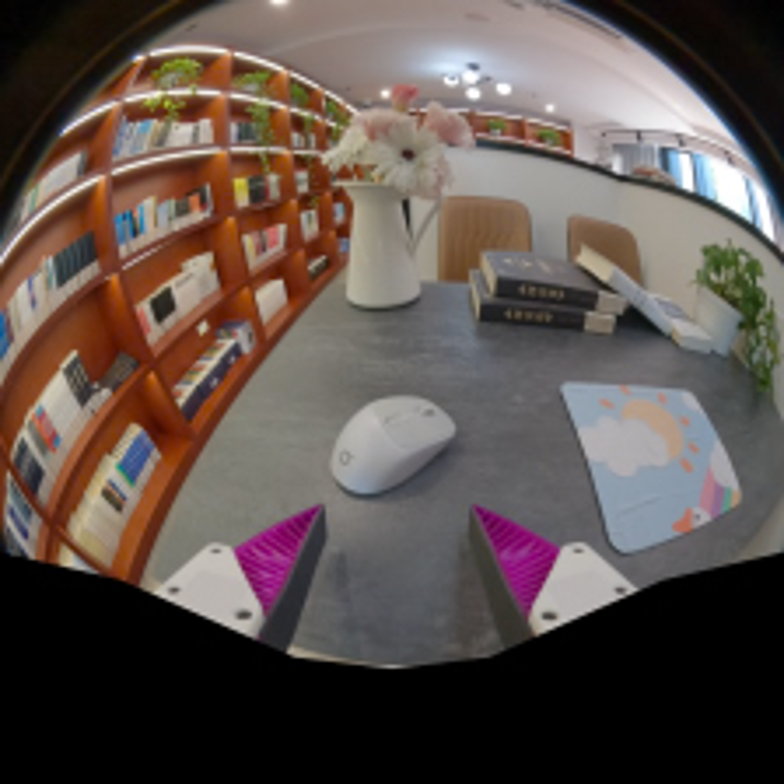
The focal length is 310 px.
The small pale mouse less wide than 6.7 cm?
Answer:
no
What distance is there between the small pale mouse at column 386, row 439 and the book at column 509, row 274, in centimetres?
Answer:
The actual distance between the small pale mouse at column 386, row 439 and the book at column 509, row 274 is close to 33.2 cm.
